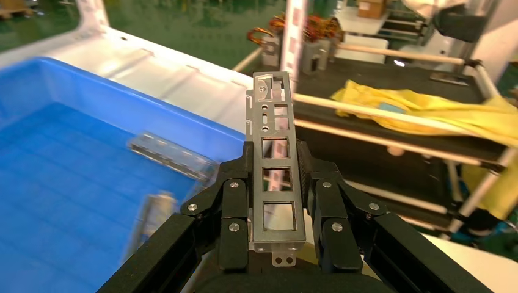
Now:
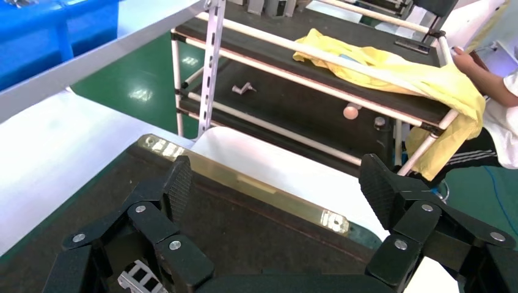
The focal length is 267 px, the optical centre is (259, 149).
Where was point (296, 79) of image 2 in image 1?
[342, 133]
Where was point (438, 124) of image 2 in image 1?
[497, 162]
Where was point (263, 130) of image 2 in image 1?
hidden
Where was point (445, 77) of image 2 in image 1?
[495, 117]
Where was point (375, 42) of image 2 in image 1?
[410, 82]
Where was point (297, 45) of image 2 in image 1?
[340, 104]
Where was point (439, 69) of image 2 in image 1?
[486, 107]
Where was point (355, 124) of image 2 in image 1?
[402, 160]
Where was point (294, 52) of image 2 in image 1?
[338, 109]
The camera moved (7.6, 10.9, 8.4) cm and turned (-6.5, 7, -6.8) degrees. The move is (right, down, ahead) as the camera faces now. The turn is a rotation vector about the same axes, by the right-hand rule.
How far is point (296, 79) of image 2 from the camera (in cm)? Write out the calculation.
In image 1: (342, 133)
Lens distortion: small
Without the rotation = (342, 133) rotated by (6.5, -7, 6.8) degrees = (311, 111)
Disparity in y = 111 - 79 = 32 px
Pixels from centre = 111 - 149 = -38 px
Depth = (focal length · move down - pixels from centre · move ahead) / disparity = (267 · 10.9 - (-38) · 8.4) / 32 = (2910.3 - (-319.2)) / 32 = 3229.5 / 32 = 100.9 cm
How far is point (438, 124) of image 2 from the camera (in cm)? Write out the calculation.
In image 1: (497, 162)
Lens distortion: small
Without the rotation = (497, 162) rotated by (6.5, -7, 6.8) degrees = (442, 156)
Disparity in y = 156 - 124 = 32 px
Pixels from centre = 156 - 149 = 7 px
Depth = (focal length · move down - pixels from centre · move ahead) / disparity = (267 · 10.9 - 7 · 8.4) / 32 = (2910.3 - 58.8) / 32 = 2851.5 / 32 = 89.1 cm
